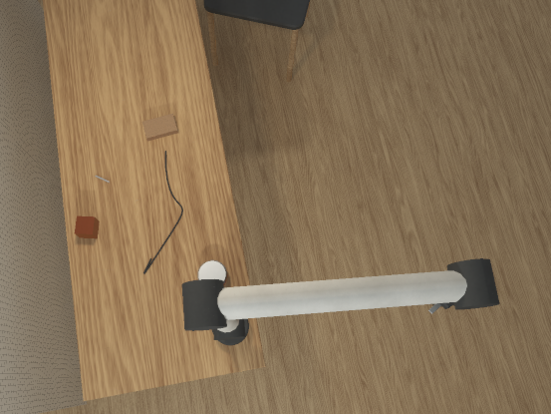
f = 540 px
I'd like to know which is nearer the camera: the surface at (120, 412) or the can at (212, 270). The can at (212, 270)
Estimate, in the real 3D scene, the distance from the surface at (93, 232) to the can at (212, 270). Roughly 1.2 ft
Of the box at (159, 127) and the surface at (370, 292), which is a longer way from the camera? The box at (159, 127)
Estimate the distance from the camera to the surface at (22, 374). Roughly 5.4 ft
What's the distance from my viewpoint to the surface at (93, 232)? Roughly 5.0 ft
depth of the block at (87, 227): Roughly 5.0 ft
